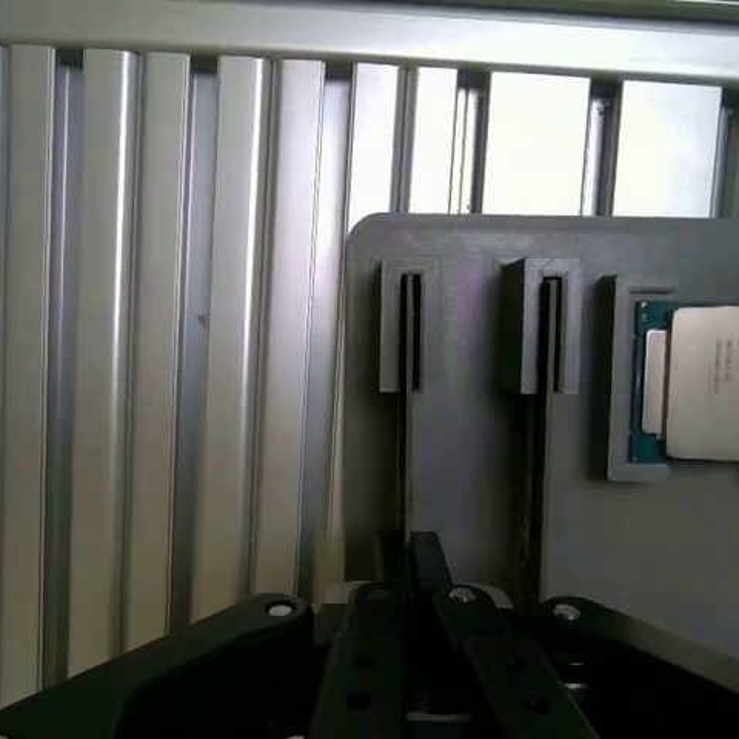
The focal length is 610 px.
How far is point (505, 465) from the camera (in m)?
0.177
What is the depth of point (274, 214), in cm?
18.2
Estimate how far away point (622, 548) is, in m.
0.178
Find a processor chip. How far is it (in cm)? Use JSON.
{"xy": [736, 357], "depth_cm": 16.2}
